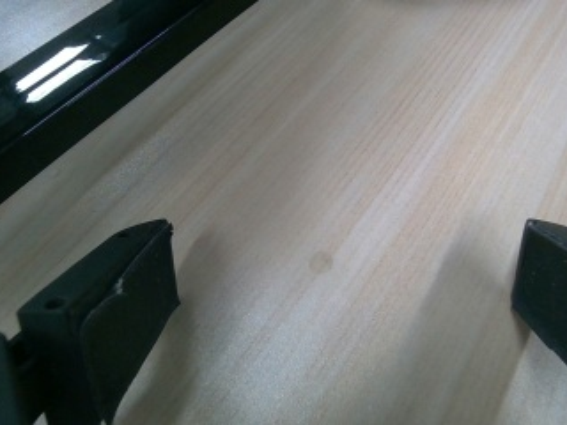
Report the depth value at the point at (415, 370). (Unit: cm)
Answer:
The point at (415, 370) sits about 9.0 cm away.
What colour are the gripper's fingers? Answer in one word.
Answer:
Black
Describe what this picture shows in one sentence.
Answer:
Two dark gripper fingers are held open over a pale wood-grain surface, with a glossy black edge or bar across the upper left corner.
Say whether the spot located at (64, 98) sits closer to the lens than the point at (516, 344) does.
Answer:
No
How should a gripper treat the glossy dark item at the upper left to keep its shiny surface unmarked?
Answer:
Touch it gently, without scraping
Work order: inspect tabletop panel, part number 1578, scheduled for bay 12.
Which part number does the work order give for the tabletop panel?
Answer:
Part number 1578
